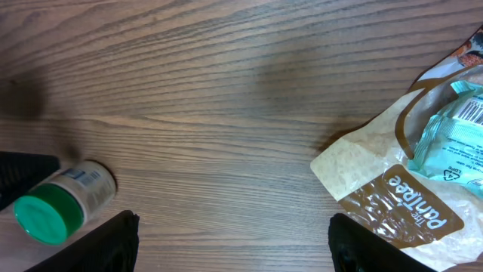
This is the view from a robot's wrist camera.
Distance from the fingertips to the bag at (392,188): 17.0 cm.
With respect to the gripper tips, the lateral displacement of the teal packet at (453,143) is 15.4 cm to the right.
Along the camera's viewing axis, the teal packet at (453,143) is 17.5 cm out.
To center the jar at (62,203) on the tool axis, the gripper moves 18.7 cm to the left and 10.0 cm down.
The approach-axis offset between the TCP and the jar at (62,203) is 12.9 cm.
